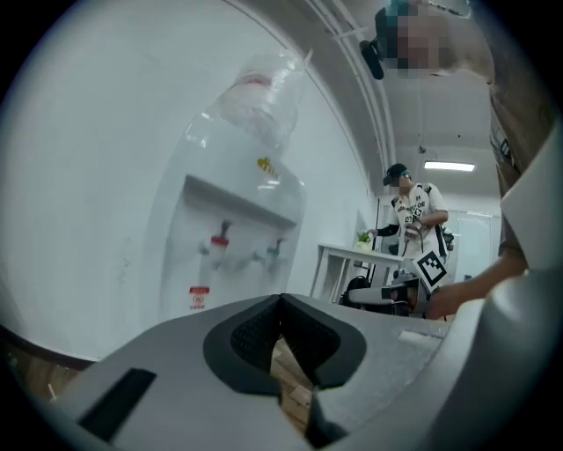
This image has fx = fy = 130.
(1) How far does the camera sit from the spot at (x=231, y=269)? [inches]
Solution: 9.5 in
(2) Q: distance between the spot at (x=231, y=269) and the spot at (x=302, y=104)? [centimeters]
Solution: 114.6 cm
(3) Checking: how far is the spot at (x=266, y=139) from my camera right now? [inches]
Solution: 12.5 in
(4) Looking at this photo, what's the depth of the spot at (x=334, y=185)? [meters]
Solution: 1.218 m
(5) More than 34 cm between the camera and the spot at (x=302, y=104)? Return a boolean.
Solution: True
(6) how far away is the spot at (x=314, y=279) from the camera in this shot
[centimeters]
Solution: 106.0 cm
